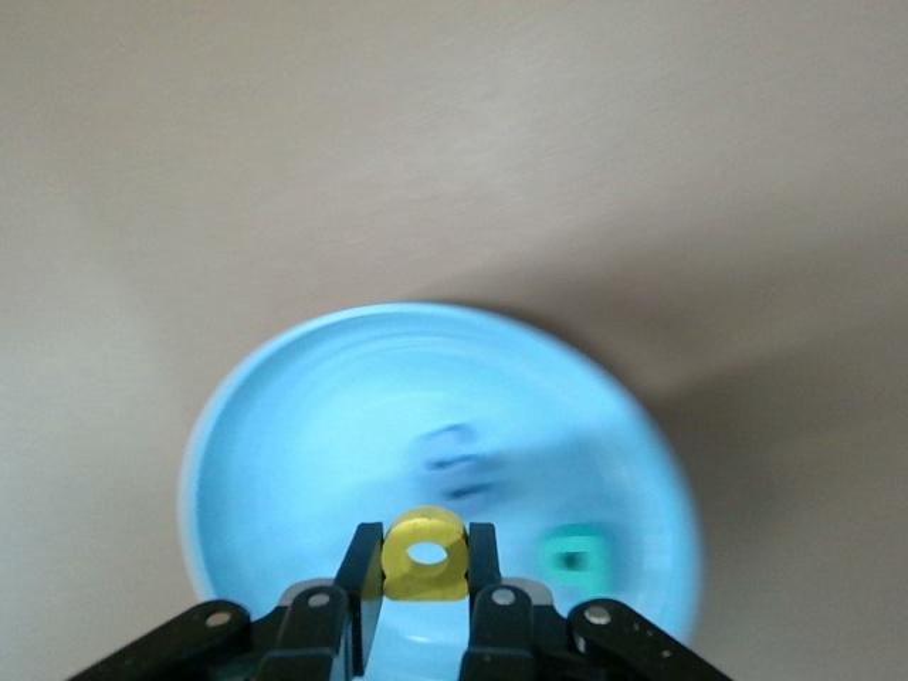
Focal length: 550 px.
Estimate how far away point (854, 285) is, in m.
0.181
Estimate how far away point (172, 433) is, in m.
0.243
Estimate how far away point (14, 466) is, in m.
0.264
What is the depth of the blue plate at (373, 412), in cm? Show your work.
Physical size: about 18.9 cm
Edges: (188, 451), (683, 478)
Size in pixels = sqrt((683 - 188)^2 + (478 - 451)^2) = 496 px
Depth = focal length * physical size / size in pixels = 550 * 18.9 / 496 = 21.0 cm
